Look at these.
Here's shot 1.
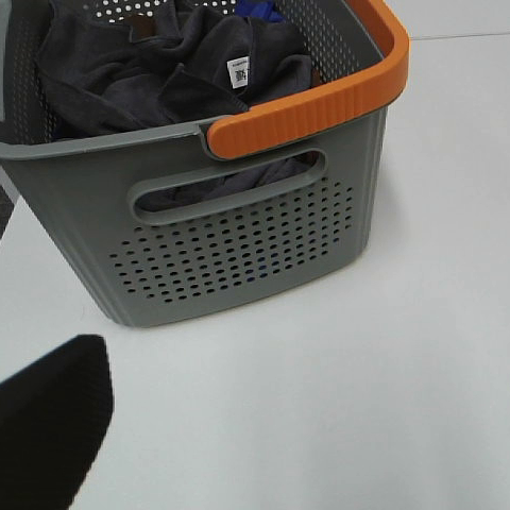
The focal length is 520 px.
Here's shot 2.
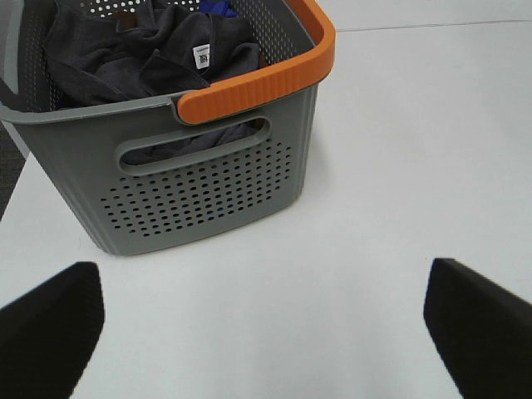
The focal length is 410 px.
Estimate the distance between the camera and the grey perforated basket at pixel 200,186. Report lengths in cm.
About 35.2 centimeters.

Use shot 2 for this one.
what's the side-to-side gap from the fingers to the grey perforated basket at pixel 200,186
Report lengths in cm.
5.1 centimeters to the left.

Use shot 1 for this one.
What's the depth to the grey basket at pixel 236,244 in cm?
About 35.6 centimeters.

